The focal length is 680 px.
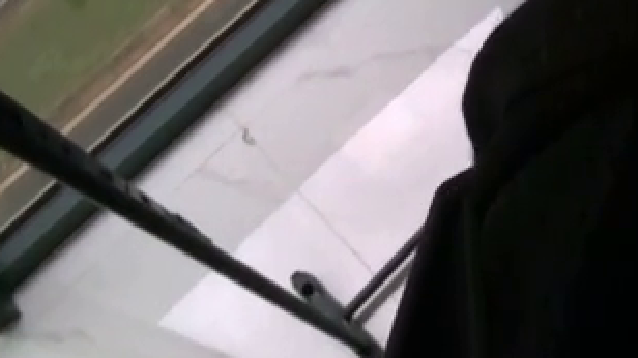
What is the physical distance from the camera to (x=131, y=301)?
1.307m

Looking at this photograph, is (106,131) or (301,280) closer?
(301,280)

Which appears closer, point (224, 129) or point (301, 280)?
point (301, 280)

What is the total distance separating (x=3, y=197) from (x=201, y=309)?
0.489 m

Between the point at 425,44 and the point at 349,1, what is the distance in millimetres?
228

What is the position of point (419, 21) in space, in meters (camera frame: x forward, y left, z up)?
(1.349, -0.205, 0.317)

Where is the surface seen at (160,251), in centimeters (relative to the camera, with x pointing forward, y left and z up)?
(133.8, 29.3, -13.9)

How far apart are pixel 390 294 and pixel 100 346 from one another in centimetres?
55.3

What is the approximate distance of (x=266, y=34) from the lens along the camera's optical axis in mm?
1435

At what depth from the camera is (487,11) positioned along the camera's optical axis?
1.295 meters

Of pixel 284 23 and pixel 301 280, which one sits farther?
pixel 284 23

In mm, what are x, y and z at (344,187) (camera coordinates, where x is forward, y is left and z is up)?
(1236, -52, -15)

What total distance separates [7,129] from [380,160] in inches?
30.20

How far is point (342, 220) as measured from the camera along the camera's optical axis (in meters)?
1.203

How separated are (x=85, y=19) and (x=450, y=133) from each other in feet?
2.301

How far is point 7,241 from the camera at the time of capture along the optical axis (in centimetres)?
144.8

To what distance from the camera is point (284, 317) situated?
1155 millimetres

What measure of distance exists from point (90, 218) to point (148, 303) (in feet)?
0.872

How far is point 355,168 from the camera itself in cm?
124.7

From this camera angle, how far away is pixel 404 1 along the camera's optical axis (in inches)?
54.75

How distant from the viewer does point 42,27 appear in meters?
1.296
